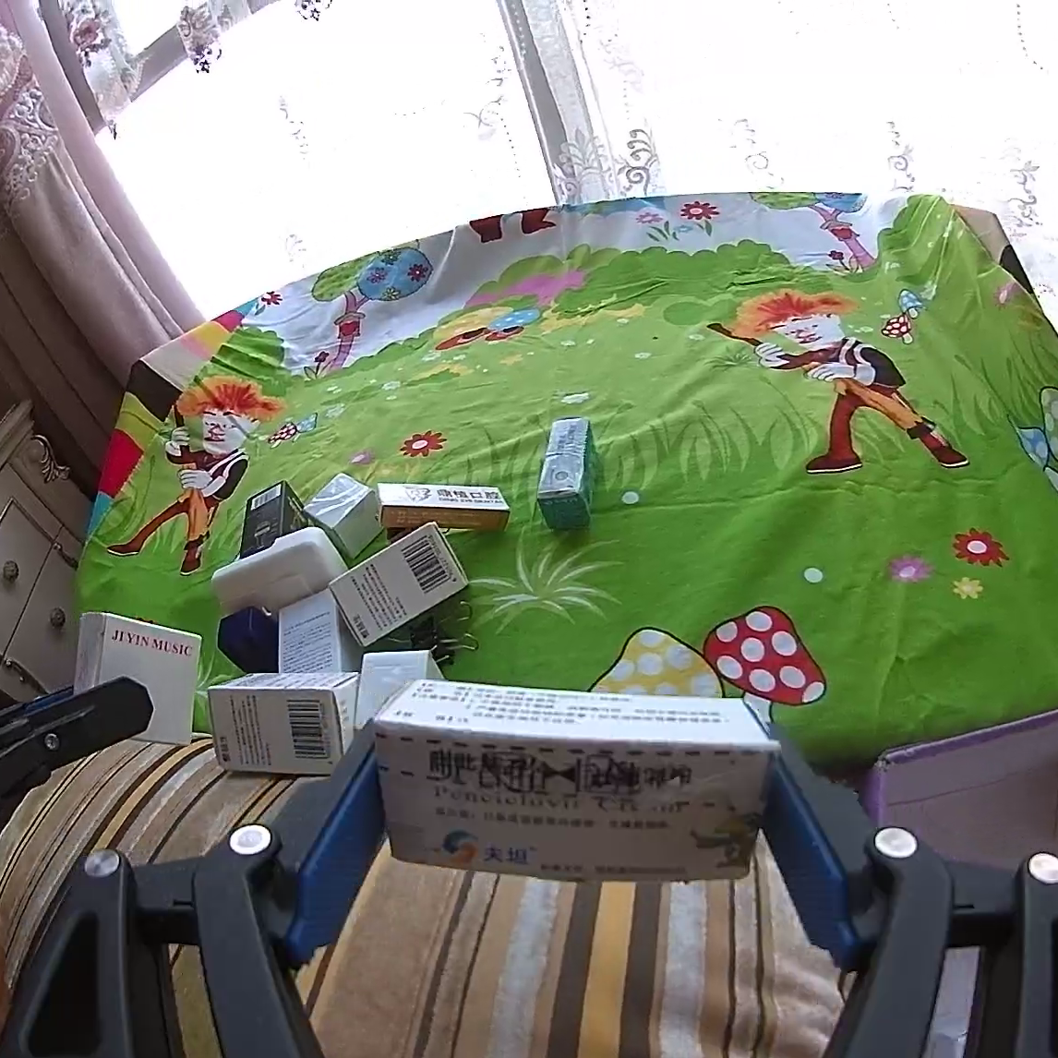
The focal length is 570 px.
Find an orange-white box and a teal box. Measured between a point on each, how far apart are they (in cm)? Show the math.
Orange-white box: pixel (445, 506), depth ≈ 32.7 cm
Teal box: pixel (568, 472), depth ≈ 32.9 cm
Offset in the image plane ≈ 7.5 cm
Depth offset = 32.9 - 32.7 = 0.2 cm
Straight-line distance = √(offset in the image plane² + depth offset²) = √(7.5² + 0.2²) = 7.5 cm
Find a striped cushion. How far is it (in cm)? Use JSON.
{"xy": [531, 970], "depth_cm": 12.9}
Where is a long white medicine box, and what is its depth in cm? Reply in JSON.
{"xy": [577, 795], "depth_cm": 9.5}
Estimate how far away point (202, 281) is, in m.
0.674
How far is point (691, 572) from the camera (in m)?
0.307
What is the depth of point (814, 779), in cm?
9.0
